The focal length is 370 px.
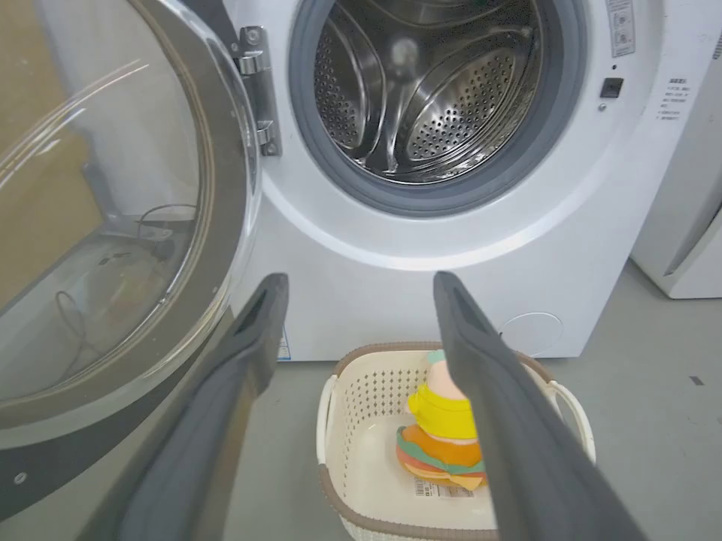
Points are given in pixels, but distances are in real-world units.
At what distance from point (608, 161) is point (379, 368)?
41.7 cm

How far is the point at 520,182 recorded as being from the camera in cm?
48.4

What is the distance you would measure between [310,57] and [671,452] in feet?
2.491

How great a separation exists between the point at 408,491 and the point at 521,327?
0.310m

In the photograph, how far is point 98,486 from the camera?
0.533 meters

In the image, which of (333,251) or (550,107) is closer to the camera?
(550,107)

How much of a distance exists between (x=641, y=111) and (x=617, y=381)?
1.563ft

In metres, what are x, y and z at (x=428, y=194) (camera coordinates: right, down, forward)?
(0.092, -0.105, 0.507)

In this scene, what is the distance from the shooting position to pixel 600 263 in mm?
535

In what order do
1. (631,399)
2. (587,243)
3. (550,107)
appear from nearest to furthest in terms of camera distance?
(550,107)
(587,243)
(631,399)

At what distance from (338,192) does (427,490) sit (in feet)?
1.407

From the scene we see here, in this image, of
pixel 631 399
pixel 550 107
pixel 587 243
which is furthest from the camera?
pixel 631 399

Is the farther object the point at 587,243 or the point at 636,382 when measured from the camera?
the point at 636,382

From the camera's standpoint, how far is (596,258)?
530 mm

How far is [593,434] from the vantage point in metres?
0.572

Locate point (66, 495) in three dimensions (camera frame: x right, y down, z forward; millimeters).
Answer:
(-431, 330, 526)

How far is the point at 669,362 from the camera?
0.676m

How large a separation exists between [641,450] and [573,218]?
1.252ft

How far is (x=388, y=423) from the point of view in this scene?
1.926 feet

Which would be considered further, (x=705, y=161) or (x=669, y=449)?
(x=705, y=161)

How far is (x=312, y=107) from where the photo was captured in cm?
43.3

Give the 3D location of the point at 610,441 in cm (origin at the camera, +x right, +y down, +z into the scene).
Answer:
(38.9, 26.9, 56.1)

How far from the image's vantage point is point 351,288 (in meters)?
0.569
